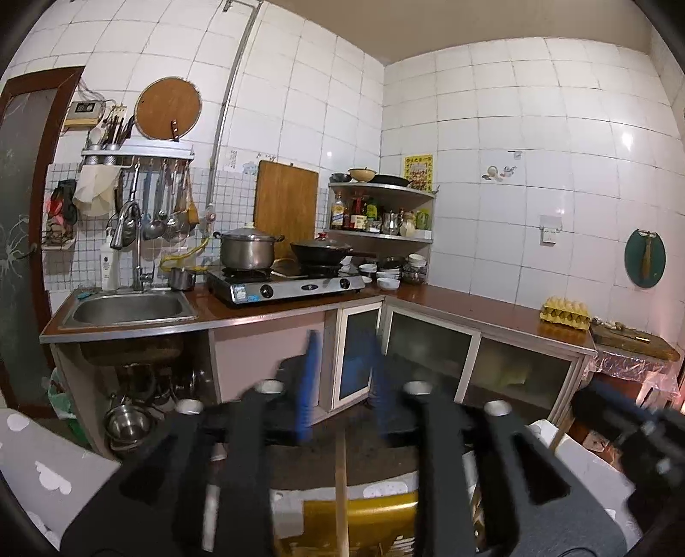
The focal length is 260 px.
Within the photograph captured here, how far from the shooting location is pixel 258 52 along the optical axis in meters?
1.166

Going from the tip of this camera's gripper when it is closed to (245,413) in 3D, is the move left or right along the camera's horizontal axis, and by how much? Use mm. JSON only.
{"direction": "left", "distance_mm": 32}

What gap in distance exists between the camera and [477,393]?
3.490 ft

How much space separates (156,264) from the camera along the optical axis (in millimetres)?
1039

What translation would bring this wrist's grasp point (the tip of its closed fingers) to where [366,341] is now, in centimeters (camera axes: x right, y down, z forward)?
(12.8, 33.2, 126.2)

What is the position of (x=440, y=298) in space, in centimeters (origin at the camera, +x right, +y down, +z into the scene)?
(54.6, 14.4, 140.6)

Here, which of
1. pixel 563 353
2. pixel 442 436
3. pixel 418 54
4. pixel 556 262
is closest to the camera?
pixel 442 436

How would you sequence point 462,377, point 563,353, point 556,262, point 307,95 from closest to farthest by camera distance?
point 563,353 < point 462,377 < point 556,262 < point 307,95

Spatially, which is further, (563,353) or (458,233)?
(458,233)

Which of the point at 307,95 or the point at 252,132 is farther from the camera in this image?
the point at 307,95

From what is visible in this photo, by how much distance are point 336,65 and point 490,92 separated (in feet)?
3.856

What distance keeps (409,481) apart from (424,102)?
227.7 centimetres

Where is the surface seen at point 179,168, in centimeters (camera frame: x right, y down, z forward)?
(-79.6, -51.0, 104.3)

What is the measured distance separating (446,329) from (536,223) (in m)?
0.893

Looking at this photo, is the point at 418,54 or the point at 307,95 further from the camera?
the point at 418,54

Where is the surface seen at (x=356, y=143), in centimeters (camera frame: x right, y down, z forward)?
(11.1, -100.2, 188.5)

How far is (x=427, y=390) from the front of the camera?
87 mm

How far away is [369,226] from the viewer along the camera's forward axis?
174.4 centimetres

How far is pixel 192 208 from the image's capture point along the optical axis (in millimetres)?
1117

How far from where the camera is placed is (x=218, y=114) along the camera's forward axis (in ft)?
3.740

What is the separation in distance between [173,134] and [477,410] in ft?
4.822

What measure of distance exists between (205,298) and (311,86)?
1523mm

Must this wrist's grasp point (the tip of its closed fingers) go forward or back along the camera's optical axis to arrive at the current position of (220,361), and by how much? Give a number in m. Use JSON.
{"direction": "forward", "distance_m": 0.725}

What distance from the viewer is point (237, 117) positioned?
1218 mm

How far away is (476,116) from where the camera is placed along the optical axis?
145.4 cm

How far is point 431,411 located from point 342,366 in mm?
1283

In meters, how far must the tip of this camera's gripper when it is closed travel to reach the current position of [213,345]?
0.847
